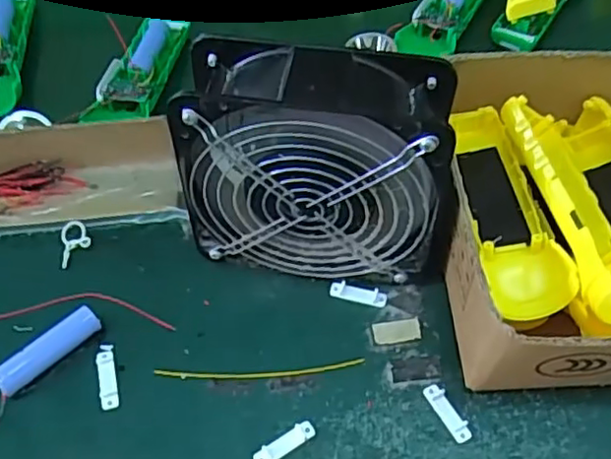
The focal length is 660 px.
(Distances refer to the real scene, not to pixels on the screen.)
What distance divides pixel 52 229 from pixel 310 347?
0.207 meters

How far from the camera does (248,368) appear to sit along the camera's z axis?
0.406 meters

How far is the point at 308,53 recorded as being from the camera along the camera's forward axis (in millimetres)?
354

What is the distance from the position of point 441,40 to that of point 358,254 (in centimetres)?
28.2

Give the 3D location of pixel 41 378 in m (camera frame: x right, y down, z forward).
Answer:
(-0.158, 0.090, 0.398)

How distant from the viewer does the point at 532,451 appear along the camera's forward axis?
0.373 metres

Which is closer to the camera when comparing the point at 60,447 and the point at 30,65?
the point at 60,447

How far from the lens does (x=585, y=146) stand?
46.9 cm

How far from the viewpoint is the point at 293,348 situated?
0.414 m

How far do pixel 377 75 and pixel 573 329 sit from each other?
0.185 meters

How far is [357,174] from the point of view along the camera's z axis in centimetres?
35.4

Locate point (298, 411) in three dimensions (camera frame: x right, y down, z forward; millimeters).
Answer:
(-4, 107, 389)

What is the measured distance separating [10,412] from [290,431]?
0.166m

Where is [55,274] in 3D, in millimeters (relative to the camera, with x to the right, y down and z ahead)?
(-169, 30, 449)

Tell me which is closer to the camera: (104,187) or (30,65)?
(104,187)

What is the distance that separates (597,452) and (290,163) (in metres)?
0.239

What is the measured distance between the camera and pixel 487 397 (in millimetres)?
393

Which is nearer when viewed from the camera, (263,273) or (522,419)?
(522,419)

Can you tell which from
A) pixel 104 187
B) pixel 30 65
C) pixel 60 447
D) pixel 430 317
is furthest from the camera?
pixel 30 65

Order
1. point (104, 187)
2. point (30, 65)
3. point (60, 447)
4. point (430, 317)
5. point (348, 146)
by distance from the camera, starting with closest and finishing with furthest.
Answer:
point (348, 146)
point (60, 447)
point (430, 317)
point (104, 187)
point (30, 65)

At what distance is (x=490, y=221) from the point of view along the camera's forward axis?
46.5 cm

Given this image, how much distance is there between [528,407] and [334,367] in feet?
0.389

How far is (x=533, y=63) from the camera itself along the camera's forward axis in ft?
1.525
